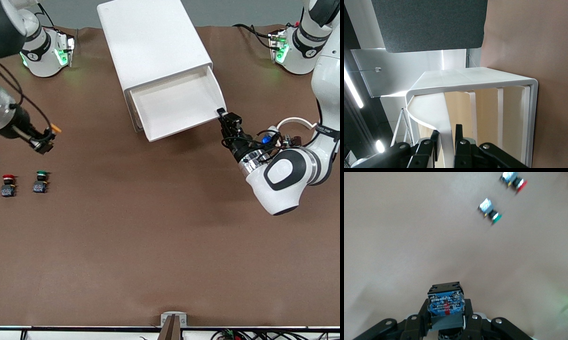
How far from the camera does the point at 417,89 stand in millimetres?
278

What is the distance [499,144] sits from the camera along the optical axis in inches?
13.51

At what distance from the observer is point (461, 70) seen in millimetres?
551

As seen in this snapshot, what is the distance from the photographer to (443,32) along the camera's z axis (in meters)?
2.558

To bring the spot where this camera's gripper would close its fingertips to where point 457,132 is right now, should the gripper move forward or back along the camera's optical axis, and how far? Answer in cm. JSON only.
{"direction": "back", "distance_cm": 2.3}

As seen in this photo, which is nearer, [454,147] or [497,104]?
[454,147]

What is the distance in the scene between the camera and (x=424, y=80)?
1.275ft

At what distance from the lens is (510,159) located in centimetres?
9.6

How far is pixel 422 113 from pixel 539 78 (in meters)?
0.267

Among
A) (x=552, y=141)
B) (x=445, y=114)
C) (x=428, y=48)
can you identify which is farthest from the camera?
(x=428, y=48)

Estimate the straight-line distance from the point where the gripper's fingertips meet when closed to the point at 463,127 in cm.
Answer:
22.9

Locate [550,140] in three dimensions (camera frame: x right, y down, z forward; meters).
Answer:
(0.199, 0.116, 0.286)

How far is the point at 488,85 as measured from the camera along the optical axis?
29.3cm

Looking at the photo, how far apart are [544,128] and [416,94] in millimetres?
291

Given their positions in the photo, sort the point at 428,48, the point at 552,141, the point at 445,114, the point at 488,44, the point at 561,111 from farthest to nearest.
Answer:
1. the point at 428,48
2. the point at 488,44
3. the point at 552,141
4. the point at 561,111
5. the point at 445,114

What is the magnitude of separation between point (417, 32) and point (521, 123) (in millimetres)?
2549

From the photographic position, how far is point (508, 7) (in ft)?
1.355

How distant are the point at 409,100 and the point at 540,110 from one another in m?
0.292

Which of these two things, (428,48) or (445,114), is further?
(428,48)

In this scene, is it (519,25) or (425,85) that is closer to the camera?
(425,85)

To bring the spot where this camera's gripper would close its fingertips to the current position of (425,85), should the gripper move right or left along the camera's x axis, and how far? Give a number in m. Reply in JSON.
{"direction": "left", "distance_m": 0.063}

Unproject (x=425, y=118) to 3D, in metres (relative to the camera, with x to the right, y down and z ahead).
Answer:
(-0.042, 0.044, 0.182)

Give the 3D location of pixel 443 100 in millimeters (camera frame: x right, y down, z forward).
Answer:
(-24, 27, 246)

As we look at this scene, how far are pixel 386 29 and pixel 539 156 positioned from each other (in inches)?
109.42

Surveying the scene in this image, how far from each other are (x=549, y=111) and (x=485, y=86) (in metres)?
0.145

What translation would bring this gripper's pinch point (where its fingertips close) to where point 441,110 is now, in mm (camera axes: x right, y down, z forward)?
(-13, -25, 41)

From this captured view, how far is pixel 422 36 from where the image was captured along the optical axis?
8.324 ft
